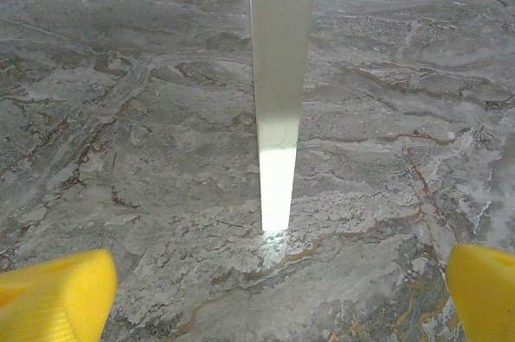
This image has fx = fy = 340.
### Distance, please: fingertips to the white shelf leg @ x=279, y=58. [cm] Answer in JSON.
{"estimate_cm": 5.6}

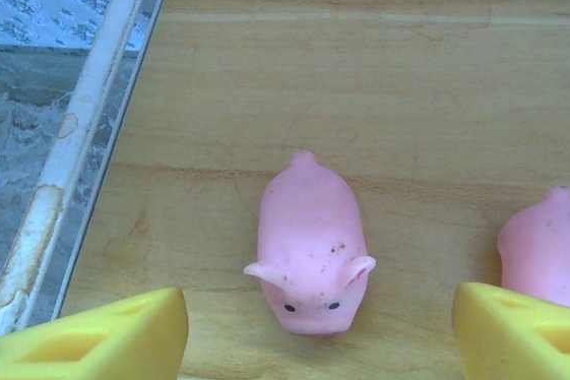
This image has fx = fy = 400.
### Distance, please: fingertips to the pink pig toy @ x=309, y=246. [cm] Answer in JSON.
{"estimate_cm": 1.5}

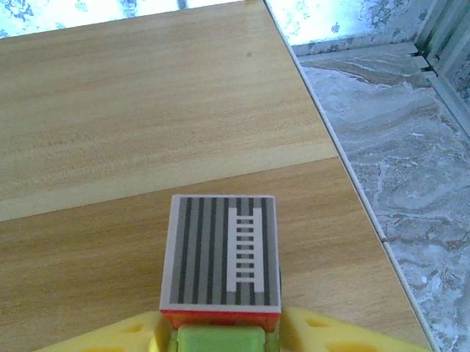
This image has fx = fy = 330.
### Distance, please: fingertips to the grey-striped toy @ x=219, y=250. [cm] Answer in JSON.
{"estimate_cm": 3.0}

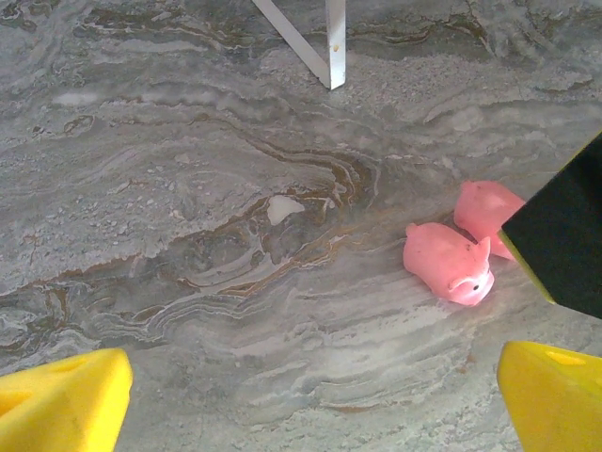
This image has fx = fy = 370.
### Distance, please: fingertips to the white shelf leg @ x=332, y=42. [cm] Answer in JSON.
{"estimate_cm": 18.9}

